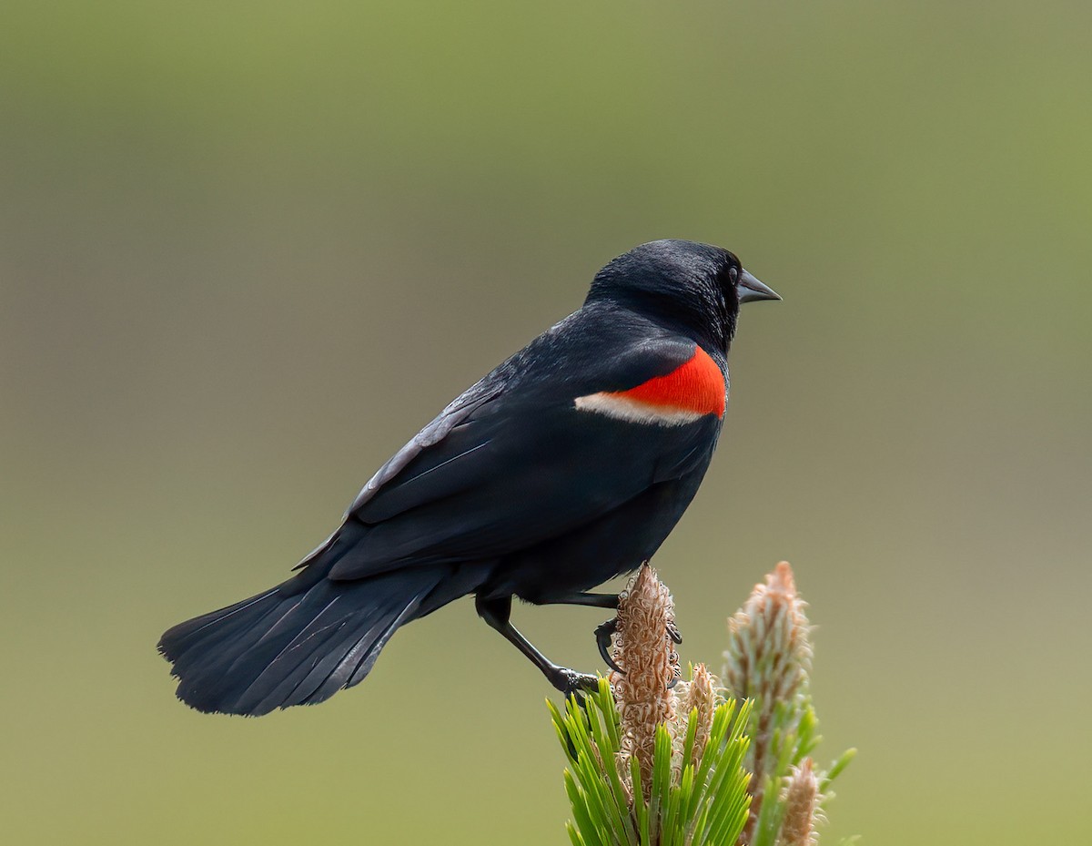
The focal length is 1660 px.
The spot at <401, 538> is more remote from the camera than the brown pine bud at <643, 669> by 8.3 cm.
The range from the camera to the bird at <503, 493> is 50.5 cm.
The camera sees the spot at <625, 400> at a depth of 53.2 cm.
